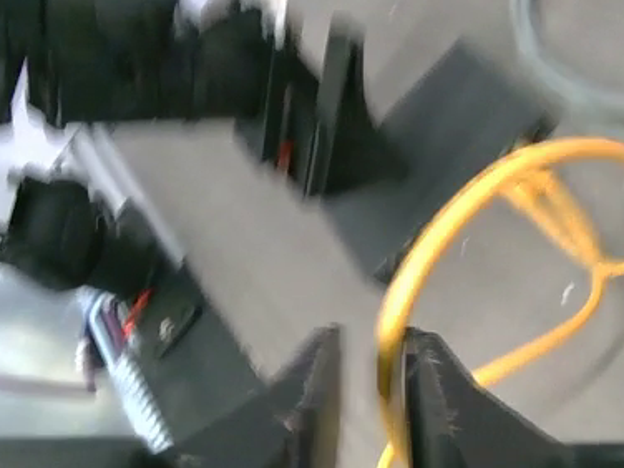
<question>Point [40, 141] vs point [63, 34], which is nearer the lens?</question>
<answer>Point [63, 34]</answer>
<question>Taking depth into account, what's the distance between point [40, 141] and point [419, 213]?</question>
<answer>23.3 inches</answer>
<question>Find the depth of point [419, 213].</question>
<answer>16.7 inches</answer>
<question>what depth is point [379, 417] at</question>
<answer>16.4 inches</answer>
